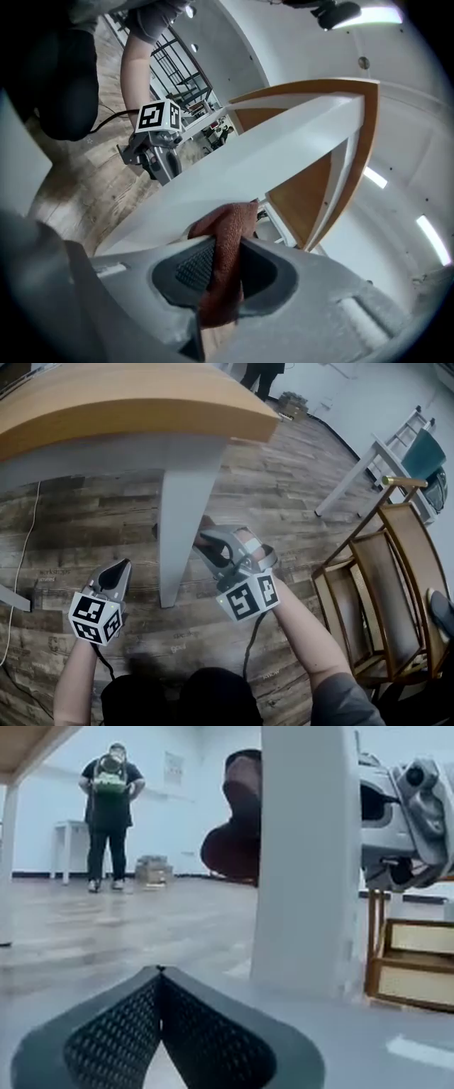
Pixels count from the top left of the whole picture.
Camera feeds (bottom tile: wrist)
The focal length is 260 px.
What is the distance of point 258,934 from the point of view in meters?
0.170

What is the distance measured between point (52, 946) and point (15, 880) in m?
2.133

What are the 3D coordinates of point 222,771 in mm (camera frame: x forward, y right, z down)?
(4045, 10, -2315)

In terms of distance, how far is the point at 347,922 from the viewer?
146 millimetres

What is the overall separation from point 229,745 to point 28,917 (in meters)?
4.124

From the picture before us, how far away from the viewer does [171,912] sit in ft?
6.094

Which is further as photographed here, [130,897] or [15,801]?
[130,897]

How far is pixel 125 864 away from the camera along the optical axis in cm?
265.7

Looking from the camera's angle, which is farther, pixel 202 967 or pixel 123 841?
pixel 123 841

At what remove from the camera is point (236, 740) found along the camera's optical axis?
380.2cm

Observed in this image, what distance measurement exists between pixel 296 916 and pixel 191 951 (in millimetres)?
1036

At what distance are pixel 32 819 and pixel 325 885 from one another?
3360 mm

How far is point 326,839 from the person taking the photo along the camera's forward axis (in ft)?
0.447

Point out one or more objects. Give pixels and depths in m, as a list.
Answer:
- person (110, 815): 2.305 m

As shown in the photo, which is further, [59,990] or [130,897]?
[130,897]

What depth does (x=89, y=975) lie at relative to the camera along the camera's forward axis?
0.784 m

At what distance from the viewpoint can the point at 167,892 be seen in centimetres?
276.2

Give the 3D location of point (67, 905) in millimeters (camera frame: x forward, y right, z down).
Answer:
(1618, -1118, 31)
